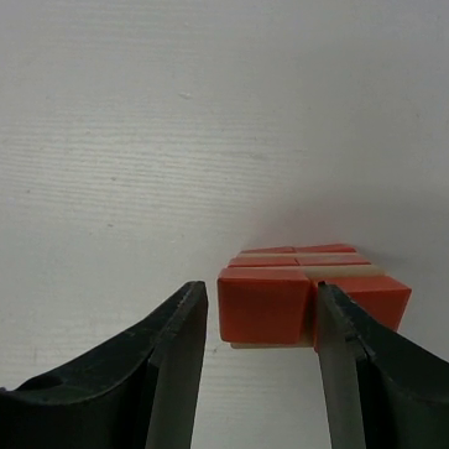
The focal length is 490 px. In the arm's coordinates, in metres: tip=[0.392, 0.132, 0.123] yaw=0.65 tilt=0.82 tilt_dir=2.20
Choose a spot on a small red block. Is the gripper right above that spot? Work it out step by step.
Small red block: pixel (261, 301)
Going straight down, the gripper lands at: (259, 288)
Error right in the picture ≈ 0.001 m
Error up in the picture ≈ -0.005 m
Picture right, in the arm's axes = (cos(yaw), sin(yaw)) = (cos(0.65), sin(0.65)) = (0.796, 0.605)
Picture up, in the arm's axes = (-sin(yaw), cos(yaw)) = (-0.605, 0.796)
Move = error right * picture right + error up * picture up = 0.001 * (0.796, 0.605) + (-0.005) * (-0.605, 0.796) = (0.004, -0.003) m
New position = tip + move = (0.392, 0.132) + (0.004, -0.003) = (0.396, 0.129) m
Length of the move = sqrt(0.004^2 + (-0.003)^2) = 0.005 m
Lined up (within 0.02 m)? 0.005 < 0.02, so yes
